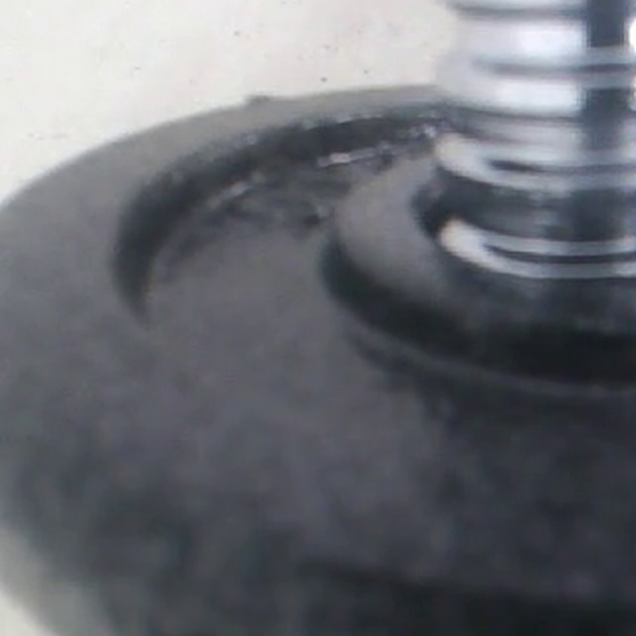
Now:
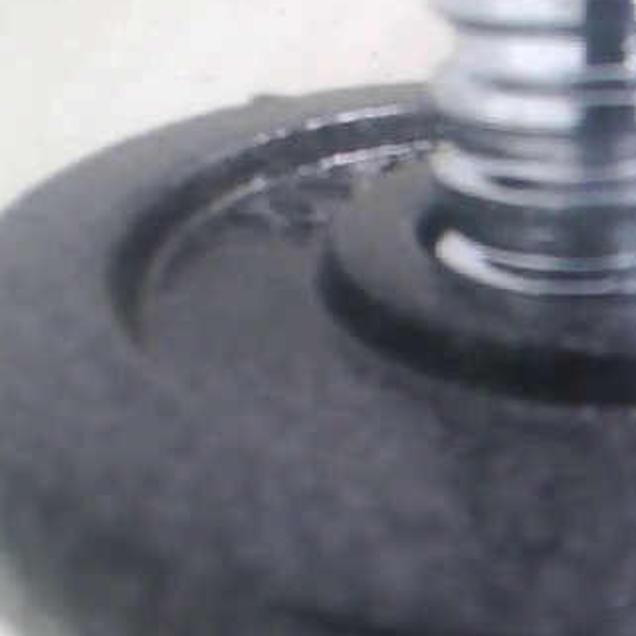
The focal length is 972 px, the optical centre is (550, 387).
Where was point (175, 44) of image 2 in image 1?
[31, 96]
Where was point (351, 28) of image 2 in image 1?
[211, 83]
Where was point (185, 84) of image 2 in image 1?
[41, 136]
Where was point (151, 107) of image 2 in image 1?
[7, 160]
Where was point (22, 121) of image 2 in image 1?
out of view
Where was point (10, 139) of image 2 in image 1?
out of view
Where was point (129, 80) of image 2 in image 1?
out of view
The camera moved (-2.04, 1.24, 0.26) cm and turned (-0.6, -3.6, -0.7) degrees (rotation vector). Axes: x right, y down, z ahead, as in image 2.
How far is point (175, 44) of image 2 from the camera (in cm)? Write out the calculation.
Match in image 1: (31, 96)
Lens distortion: too large to triangulate
Depth ≈ 29.0 cm
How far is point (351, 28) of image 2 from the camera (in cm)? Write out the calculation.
Match in image 1: (211, 83)
Lens distortion: small
With the camera's turn undone = (211, 83) rotated by (0.6, 3.6, 0.7) degrees = (281, 74)
Disparity in x = 281 - 351 = -70 px
Pixels from centre = 281 - 550 = -269 px
Depth = (focal length · move right - pixels from centre · move ahead) / disparity = (972 · (-2.04) - (-269) · 0.26) / (-70) = (-1982.88 - (-69.94)) / (-70) = -1912.94 / (-70) = 27.3 cm
